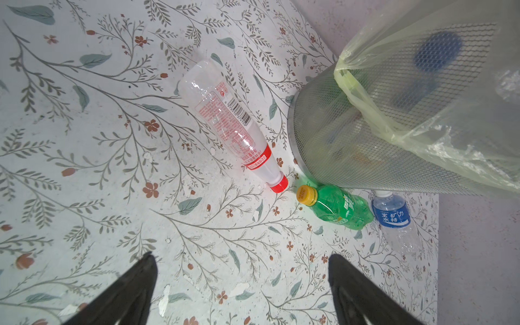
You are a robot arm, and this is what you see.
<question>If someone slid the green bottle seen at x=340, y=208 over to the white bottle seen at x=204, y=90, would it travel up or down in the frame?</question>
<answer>up</answer>
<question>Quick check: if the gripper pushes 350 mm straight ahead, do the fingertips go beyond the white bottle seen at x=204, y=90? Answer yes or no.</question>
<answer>Yes</answer>
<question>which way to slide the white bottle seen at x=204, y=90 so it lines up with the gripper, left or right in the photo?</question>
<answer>right</answer>
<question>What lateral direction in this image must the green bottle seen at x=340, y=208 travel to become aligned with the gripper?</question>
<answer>left</answer>
